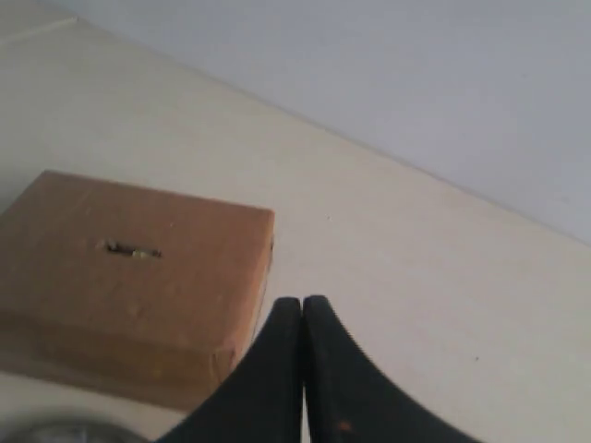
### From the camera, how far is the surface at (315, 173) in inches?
~22.5 inches.

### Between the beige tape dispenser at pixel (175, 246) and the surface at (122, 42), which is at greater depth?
Not in view.

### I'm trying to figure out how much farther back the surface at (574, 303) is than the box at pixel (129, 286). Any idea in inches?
~6.4 inches.

